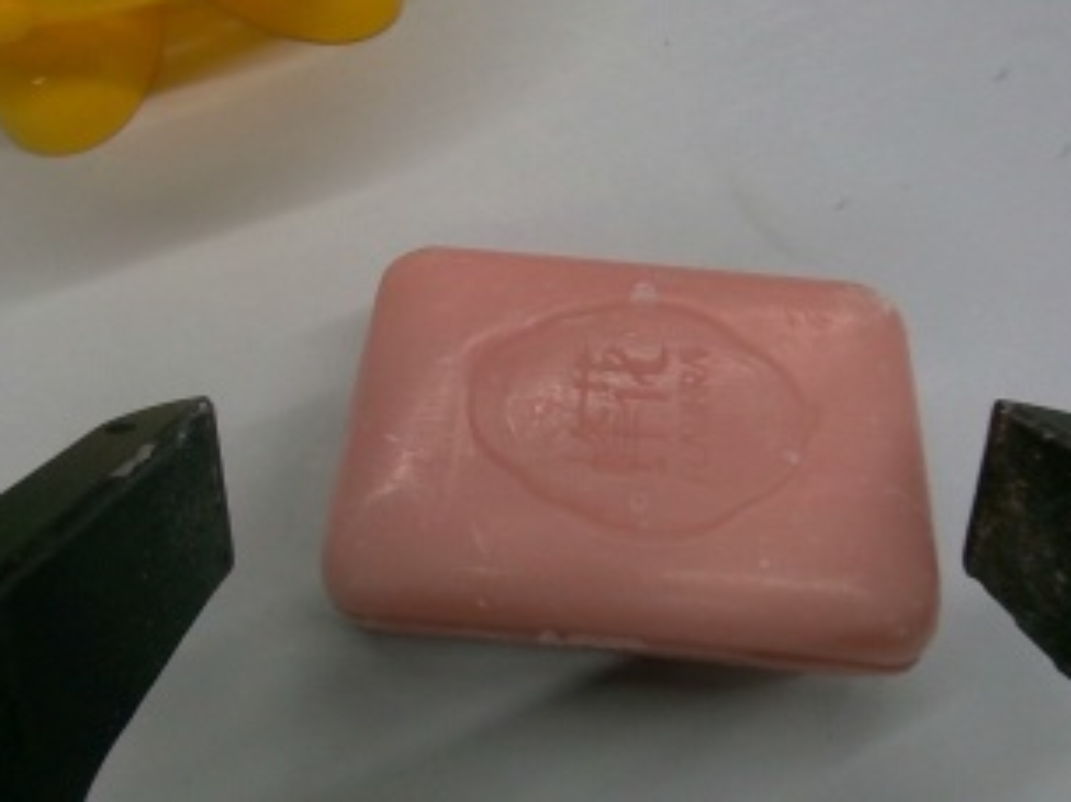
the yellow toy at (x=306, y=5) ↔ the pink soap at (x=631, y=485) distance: 12.2 centimeters
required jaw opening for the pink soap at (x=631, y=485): 5.0 centimeters
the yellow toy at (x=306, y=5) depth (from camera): 15.3 centimeters
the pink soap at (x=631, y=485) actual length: 7.2 centimeters
